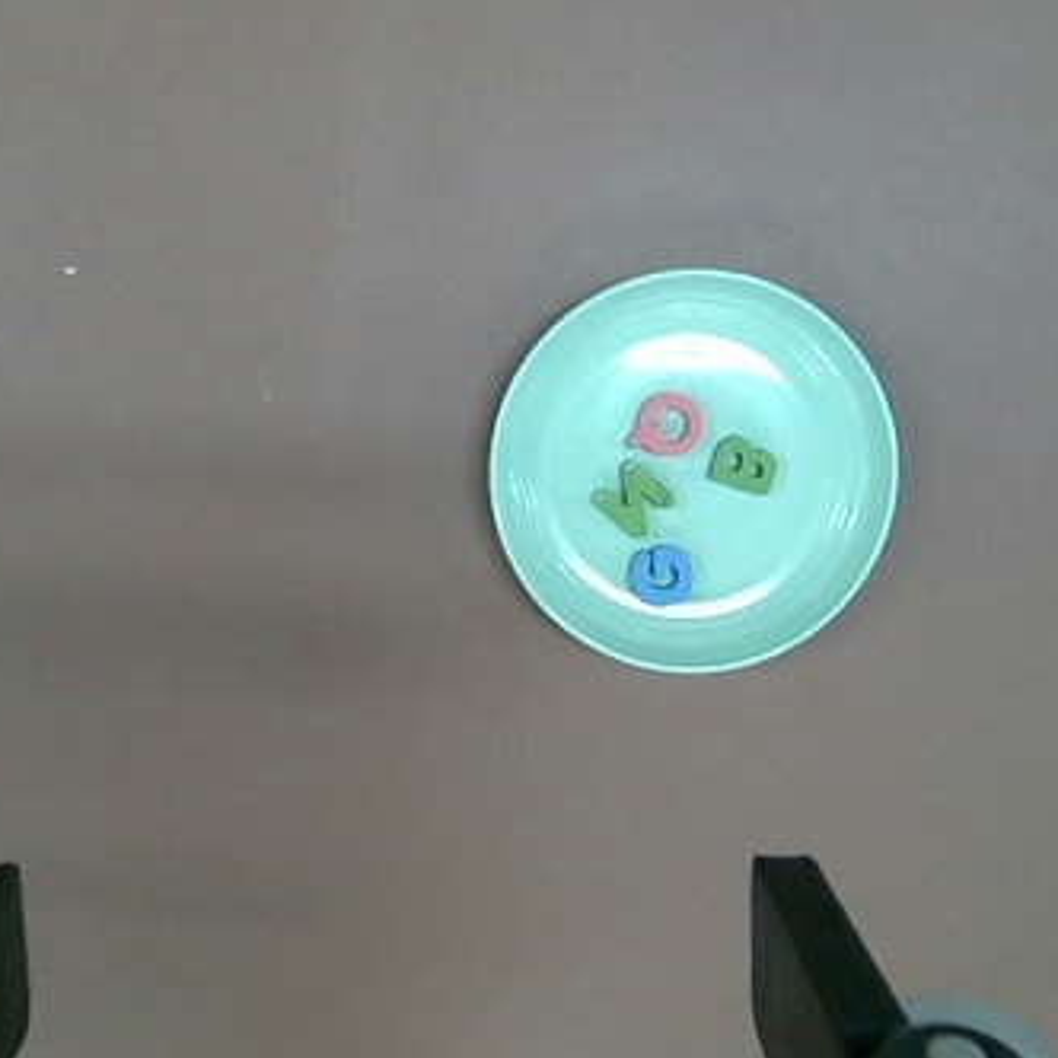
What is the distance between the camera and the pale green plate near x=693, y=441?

Roughly 61.7 cm.

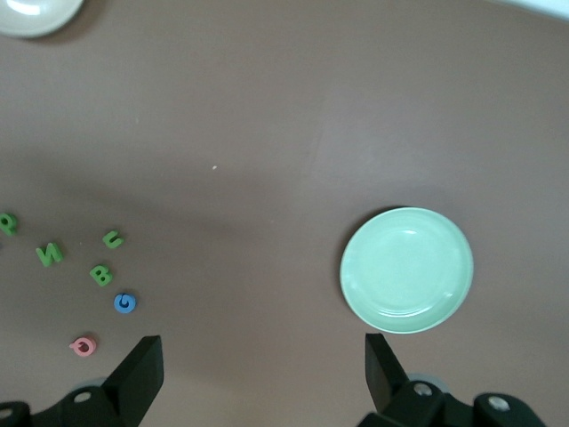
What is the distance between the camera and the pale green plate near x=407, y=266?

Roughly 53.4 cm.

